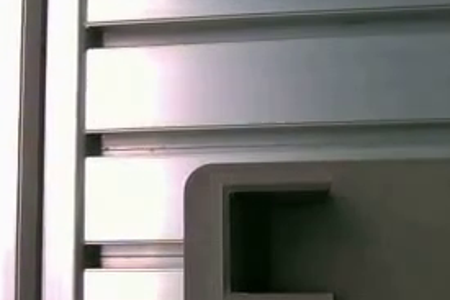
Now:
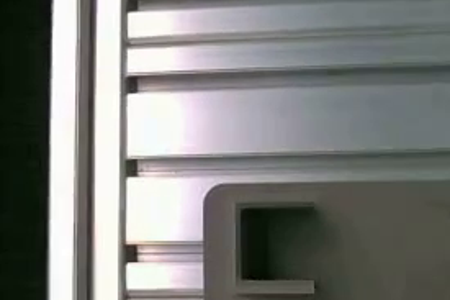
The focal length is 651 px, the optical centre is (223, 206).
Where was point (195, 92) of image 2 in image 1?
[173, 47]
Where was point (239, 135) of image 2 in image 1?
[232, 100]
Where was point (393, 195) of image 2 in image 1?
[437, 180]
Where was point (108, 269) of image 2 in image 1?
[61, 275]
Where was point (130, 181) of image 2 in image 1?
[89, 161]
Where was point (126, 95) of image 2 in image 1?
[86, 51]
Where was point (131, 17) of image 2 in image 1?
out of view
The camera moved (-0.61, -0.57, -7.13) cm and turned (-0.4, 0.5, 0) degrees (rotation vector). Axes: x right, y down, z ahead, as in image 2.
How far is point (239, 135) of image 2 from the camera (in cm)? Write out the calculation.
Match in image 1: (232, 100)
Lens distortion: small
With the camera's turn undone = (232, 100) rotated by (0.4, -0.5, 0) degrees = (226, 95)
Parallax in y = 95 - 135 = -40 px
Pixels from centre = 95 - 206 = -111 px
Depth = (focal length · move down - pixels from centre · move ahead) / parallax = (651 · (-0.57) - (-111) · (-7.13)) / (-40) = (-371.07 - 791.43) / (-40) = -1162.5 / (-40) = 29.1 cm
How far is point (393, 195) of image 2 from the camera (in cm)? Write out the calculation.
Match in image 1: (437, 180)
Lens distortion: small
With the camera's turn undone = (437, 180) rotated by (0.4, -0.5, 0) degrees = (431, 176)
Parallax in x = 431 - 393 = 38 px
Pixels from centre = 431 - 223 = 208 px
Depth = (focal length · move right - pixels from centre · move ahead) / parallax = (651 · (-0.61) - 208 · (-7.13)) / 38 = (-397.11 - (-1483.04)) / 38 = 1085.93 / 38 = 28.6 cm
